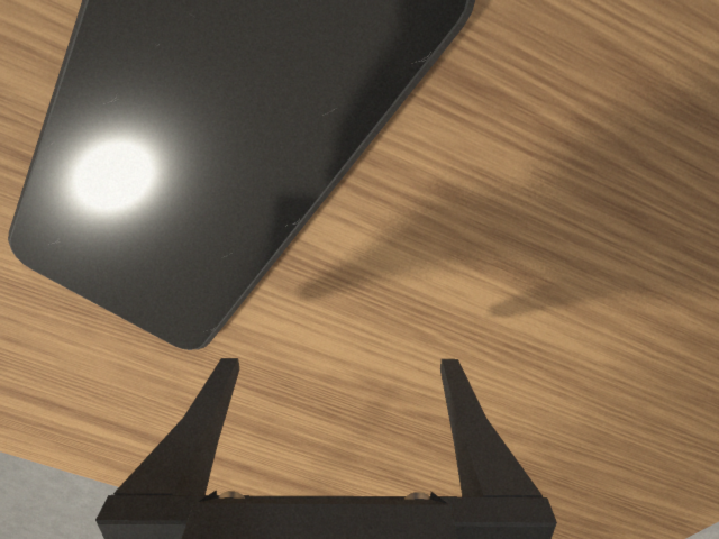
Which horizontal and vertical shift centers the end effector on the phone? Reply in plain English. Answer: Go 33 millimeters left and 65 millimeters up.
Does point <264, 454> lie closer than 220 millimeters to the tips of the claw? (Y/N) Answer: Y
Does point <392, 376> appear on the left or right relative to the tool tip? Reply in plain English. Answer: right
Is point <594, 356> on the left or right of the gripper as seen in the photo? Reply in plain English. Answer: Should be right.
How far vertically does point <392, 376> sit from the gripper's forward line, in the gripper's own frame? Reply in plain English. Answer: That's 26 millimeters down, gripper frame.
